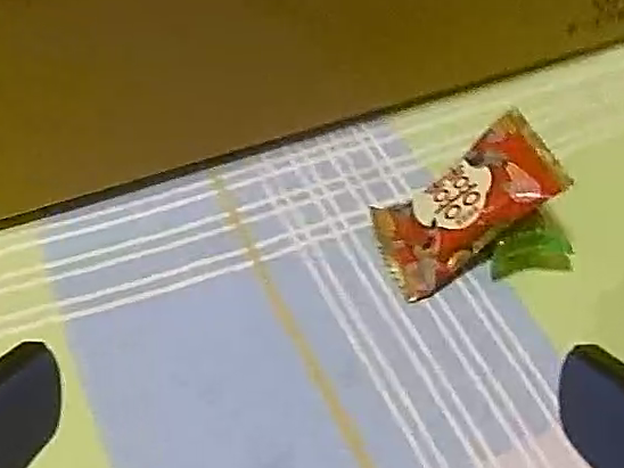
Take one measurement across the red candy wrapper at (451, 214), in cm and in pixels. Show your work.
Real size ≈ 6.9 cm
Edge pixels: (386, 262), (545, 146)
Apparent size = sqrt((545 - 386)^2 + (262 - 146)^2) = 197 px
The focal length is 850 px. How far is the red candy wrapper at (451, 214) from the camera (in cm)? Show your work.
Distance = focal length * real size / apparent size = 850 * 6.9 / 197 = 29.8 cm
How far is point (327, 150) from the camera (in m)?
0.334
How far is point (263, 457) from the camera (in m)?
0.245
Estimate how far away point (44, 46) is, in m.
0.252
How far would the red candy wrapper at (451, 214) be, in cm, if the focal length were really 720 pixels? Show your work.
Distance = focal length * real size / apparent size = 720 * 6.9 / 197 = 25.2 cm
